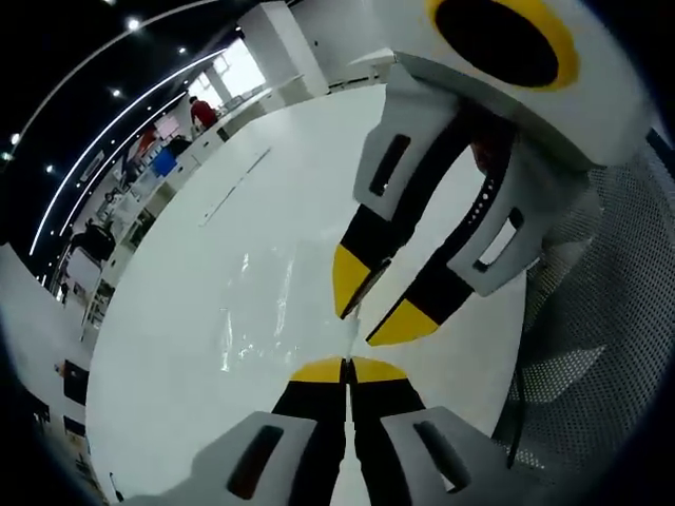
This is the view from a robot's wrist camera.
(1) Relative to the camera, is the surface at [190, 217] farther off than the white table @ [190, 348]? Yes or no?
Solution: yes
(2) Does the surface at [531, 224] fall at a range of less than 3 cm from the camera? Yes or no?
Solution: no
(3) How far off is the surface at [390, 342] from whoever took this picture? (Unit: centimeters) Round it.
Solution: 12 cm
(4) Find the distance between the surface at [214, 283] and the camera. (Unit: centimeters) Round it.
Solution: 32 cm
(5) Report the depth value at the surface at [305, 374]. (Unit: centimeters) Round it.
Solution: 9 cm
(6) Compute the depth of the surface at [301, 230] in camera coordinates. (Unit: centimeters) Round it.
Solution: 31 cm
